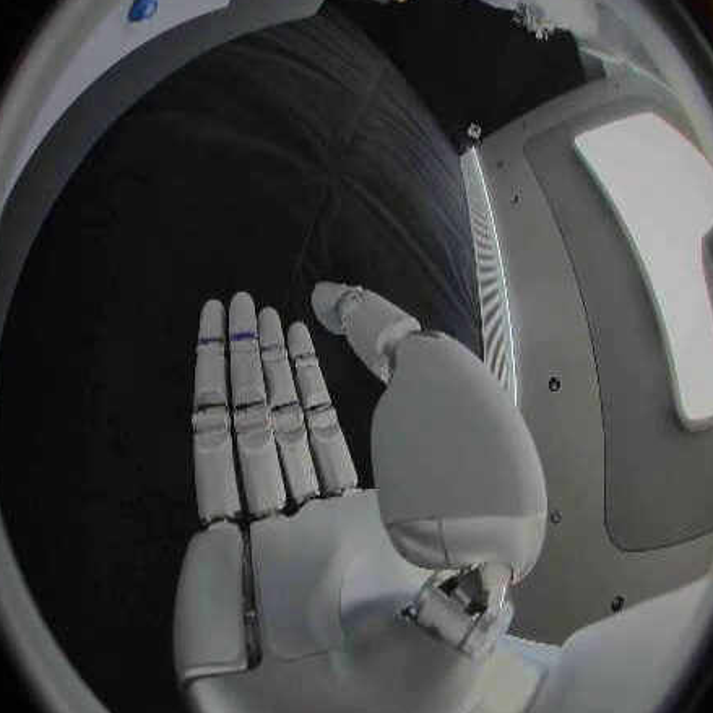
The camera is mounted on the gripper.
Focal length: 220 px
distance from camera to the point at [211, 276]?
Answer: 462 mm
what depth is the point at [484, 198] at
Answer: 1789 mm
how about the point at [369, 190], is it farther than 2000 mm from the camera
True or false?
Answer: False
From where the camera sits, does the point at [518, 263] lie nearer than the point at [332, 229]? True or false?
Answer: False
Work out how far the point at [169, 333] is from the camera's viewpoint.
Answer: 378 mm
